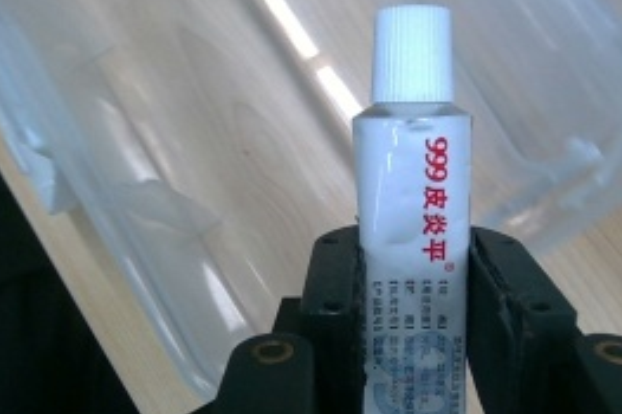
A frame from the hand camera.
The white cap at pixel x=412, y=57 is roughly 1.4 centimeters across.
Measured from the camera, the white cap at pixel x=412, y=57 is 9.4 centimeters away.
